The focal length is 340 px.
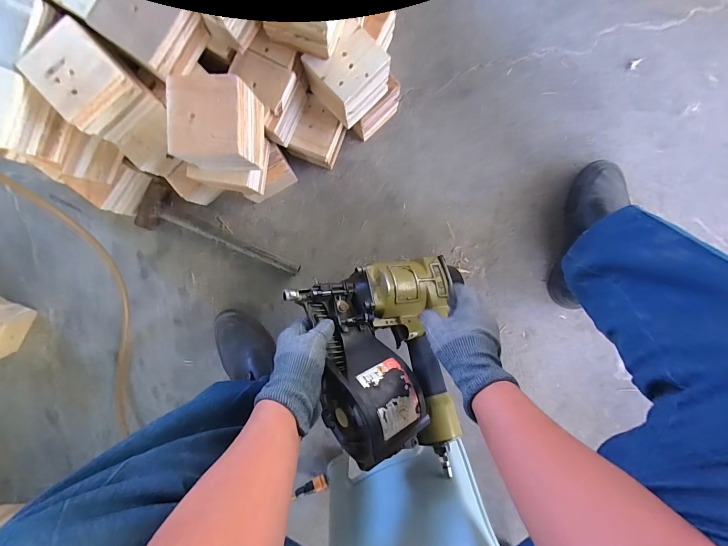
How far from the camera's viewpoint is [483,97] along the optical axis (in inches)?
26.07

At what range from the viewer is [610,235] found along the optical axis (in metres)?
0.51

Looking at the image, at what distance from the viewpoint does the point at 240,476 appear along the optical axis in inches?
11.75

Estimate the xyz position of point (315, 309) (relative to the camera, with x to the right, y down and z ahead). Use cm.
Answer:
(-7.2, 5.4, 51.2)

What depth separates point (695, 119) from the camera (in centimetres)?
63.6

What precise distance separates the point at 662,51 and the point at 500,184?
0.37 m

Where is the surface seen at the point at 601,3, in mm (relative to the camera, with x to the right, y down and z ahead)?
(441, -499, 639)

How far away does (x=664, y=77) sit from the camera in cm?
63.6

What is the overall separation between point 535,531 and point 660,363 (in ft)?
0.71

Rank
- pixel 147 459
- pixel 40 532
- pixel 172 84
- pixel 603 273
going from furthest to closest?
pixel 603 273, pixel 172 84, pixel 147 459, pixel 40 532

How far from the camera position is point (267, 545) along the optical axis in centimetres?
27.7

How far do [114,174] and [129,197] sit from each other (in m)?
0.06

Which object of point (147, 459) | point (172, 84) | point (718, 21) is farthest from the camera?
point (718, 21)

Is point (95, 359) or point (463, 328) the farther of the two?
point (95, 359)

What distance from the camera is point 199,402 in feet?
1.55

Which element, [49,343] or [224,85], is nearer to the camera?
[224,85]

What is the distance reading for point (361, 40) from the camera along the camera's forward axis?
49.1 centimetres

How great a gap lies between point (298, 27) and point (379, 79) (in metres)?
0.14

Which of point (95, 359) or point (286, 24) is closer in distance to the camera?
point (286, 24)

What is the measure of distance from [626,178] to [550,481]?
0.61m

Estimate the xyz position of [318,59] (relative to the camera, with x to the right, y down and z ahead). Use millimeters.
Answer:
(-65, -306, 495)

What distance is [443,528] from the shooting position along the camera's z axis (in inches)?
17.35

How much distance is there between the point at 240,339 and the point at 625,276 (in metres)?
0.62
